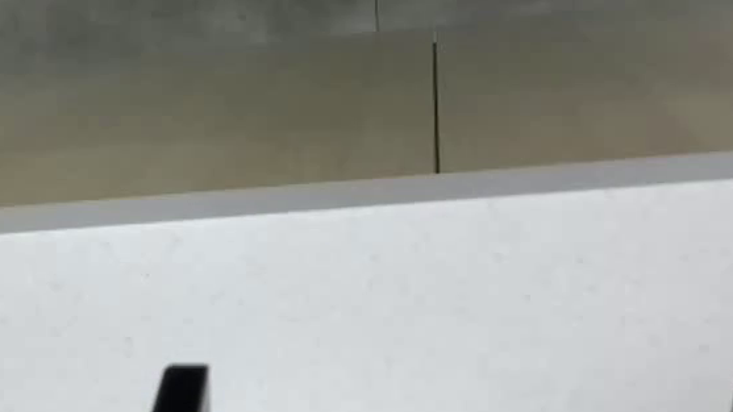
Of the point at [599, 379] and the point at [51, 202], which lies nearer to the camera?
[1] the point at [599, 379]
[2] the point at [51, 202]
[1] the point at [599, 379]

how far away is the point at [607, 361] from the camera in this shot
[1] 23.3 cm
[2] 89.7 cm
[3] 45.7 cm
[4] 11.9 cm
[3] 45.7 cm

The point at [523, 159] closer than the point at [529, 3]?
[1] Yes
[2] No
[1] Yes

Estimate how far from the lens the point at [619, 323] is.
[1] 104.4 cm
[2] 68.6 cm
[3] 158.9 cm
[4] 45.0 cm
[4] 45.0 cm

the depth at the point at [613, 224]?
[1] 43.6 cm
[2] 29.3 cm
[1] 43.6 cm

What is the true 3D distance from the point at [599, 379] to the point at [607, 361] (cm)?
1.0 cm

